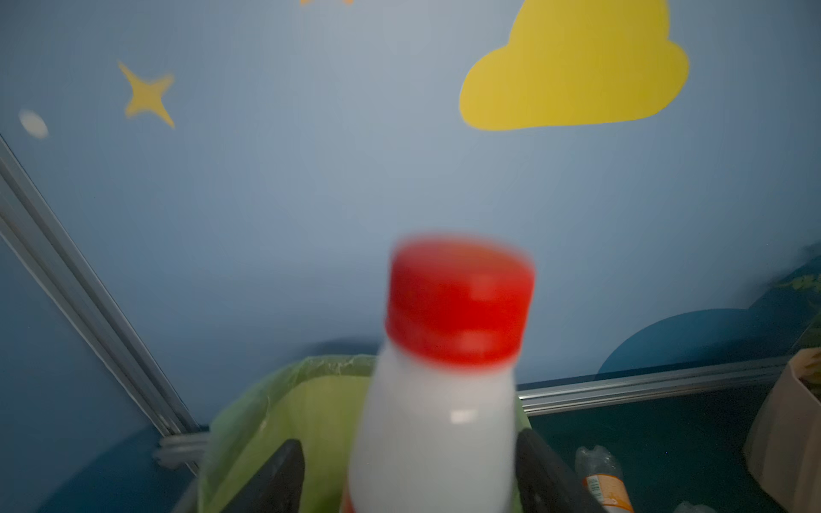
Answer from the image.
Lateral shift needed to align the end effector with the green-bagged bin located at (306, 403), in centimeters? left: 10.0 cm
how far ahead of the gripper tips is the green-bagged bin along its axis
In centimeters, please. 15.6 cm
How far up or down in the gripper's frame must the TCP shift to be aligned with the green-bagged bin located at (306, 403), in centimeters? down: 15.1 cm
